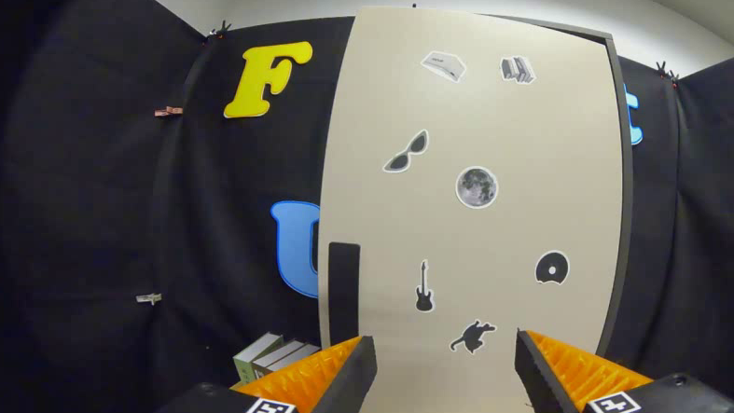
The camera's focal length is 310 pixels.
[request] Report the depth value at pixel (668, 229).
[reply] about 74.4 cm
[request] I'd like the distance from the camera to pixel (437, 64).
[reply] about 31.5 cm
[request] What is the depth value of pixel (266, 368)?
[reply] about 46.3 cm
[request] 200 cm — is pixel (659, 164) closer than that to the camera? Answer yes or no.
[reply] yes
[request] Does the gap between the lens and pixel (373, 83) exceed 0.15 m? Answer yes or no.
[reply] yes
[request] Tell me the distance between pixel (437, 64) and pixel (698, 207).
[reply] about 116.6 cm
